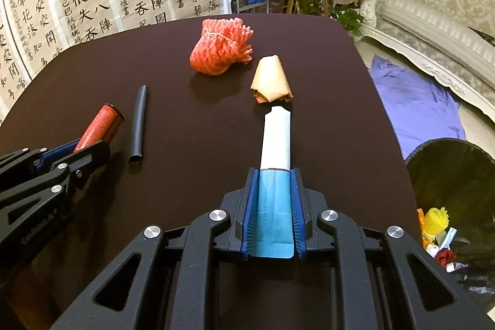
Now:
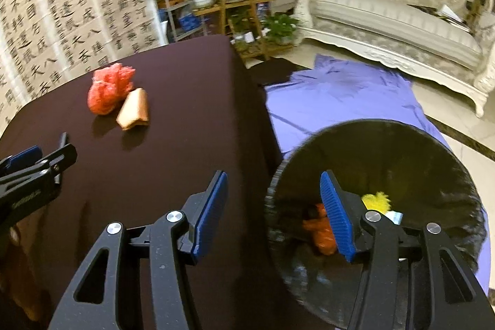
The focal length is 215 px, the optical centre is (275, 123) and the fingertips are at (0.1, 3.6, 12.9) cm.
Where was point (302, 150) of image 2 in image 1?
[414, 157]
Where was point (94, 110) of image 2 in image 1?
[199, 67]
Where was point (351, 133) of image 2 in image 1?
[444, 150]
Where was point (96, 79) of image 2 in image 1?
[209, 30]
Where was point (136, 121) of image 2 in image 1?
[282, 96]
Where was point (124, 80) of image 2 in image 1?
[243, 40]
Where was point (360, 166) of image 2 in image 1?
[437, 180]
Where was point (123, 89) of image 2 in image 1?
[241, 51]
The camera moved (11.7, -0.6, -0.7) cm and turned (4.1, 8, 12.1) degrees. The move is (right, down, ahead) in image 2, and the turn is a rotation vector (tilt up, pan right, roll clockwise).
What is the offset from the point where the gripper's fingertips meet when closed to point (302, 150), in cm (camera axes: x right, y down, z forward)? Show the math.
Same point in image 1: (414, 157)
Lens distortion: too large to triangulate
Depth by eye ≈ 25.8 cm
Right of the camera = (x − centre x) × depth ÷ focal length = (302 − 275) × 25.8 ÷ 215 = 3.2 cm
Down from the camera = (y − centre y) × depth ÷ focal length = (150 − 123) × 25.8 ÷ 215 = 3.2 cm
Offset = (right, down, depth) − fingertips = (3.2, 3.2, 25.8) − (0.1, 3.6, 12.9) = (3.1, -0.4, 12.9) cm
Between the fingers? no
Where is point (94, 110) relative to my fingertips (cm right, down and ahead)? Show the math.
Same point in image 1: (199, 67)
Lens distortion: too large to triangulate
Depth by eye ≈ 19.8 cm
Right of the camera ≈ -22.7 cm
Down from the camera ≈ -1.5 cm
Offset = (right, down, depth) − fingertips = (-22.7, -1.5, 19.8) − (0.1, 3.6, 12.9) = (-22.8, -5.1, 6.9) cm
Between the fingers? no
